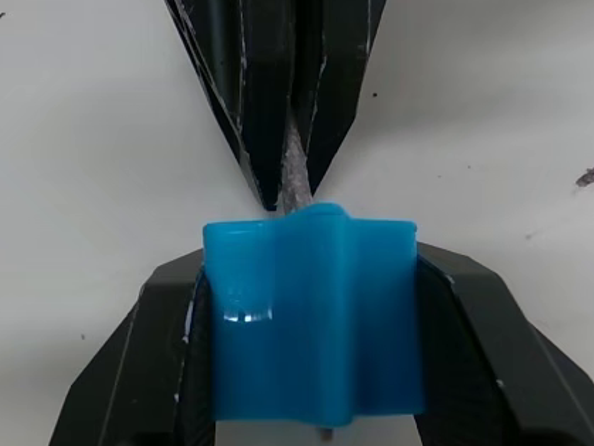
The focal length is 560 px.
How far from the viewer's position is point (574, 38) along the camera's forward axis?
122 mm

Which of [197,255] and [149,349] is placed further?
[197,255]

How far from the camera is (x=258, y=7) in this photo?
0.076m

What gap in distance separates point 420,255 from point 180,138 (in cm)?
5.1

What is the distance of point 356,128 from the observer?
0.110 metres

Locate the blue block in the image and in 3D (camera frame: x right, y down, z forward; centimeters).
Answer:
(314, 315), at (0.2, 1.2, 7.6)

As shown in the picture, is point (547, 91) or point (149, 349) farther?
point (547, 91)

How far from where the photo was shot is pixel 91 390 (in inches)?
2.45

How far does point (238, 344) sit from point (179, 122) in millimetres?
49

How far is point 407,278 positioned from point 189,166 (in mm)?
48

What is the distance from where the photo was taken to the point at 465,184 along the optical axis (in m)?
0.111

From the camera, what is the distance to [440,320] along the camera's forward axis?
75 millimetres

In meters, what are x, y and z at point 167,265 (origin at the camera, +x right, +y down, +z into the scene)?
(-0.020, 0.007, 0.085)

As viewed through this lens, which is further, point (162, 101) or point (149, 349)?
point (162, 101)

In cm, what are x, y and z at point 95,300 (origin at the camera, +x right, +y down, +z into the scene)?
(-3.7, 1.4, 9.9)

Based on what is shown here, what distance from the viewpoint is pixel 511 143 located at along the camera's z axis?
114 millimetres

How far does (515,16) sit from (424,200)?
0.047 m

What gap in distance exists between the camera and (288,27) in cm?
7.9
